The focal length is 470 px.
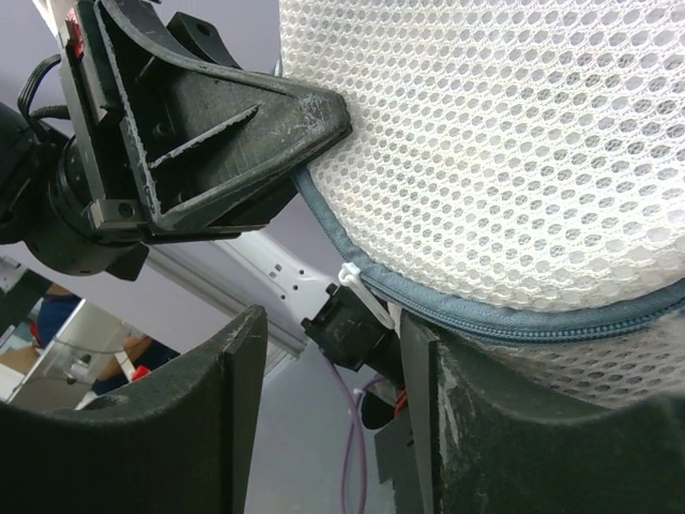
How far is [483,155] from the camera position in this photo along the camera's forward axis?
4.57 inches

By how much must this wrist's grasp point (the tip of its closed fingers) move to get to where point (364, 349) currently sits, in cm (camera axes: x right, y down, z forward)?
(2.6, 8.1, 34.3)

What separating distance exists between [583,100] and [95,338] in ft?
4.236

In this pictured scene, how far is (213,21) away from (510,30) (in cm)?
62.1

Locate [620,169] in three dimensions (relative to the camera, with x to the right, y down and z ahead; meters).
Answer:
(0.057, -0.018, 0.095)

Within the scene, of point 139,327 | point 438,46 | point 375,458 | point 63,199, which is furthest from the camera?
point 139,327

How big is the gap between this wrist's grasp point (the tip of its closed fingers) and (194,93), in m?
0.099

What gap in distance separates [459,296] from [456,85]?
0.055m

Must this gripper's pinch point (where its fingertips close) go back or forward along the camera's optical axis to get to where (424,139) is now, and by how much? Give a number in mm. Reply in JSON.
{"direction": "back", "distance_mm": 22}

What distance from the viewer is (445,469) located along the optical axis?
90 mm

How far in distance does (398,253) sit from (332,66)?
0.065 meters

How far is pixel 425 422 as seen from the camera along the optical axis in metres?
0.109

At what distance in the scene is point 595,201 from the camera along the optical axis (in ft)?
0.317

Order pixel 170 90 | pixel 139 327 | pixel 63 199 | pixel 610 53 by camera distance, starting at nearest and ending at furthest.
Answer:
pixel 610 53 → pixel 170 90 → pixel 63 199 → pixel 139 327

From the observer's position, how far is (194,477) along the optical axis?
0.244ft

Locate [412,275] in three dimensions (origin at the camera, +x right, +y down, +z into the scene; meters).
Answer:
(0.019, 0.005, 0.126)

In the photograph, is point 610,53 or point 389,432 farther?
point 389,432

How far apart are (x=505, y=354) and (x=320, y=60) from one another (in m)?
0.105

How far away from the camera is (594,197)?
98 millimetres

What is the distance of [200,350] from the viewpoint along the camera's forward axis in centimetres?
9.9

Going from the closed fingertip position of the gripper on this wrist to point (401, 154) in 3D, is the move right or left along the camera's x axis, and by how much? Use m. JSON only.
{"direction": "right", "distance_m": 0.020}

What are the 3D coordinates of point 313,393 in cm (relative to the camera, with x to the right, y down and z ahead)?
(-4.9, 22.3, 75.5)

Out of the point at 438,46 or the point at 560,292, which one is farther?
the point at 438,46

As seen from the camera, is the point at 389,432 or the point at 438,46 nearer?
the point at 438,46

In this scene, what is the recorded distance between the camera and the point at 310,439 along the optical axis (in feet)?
2.211

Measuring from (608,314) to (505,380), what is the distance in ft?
0.098

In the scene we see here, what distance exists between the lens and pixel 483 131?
0.379 ft
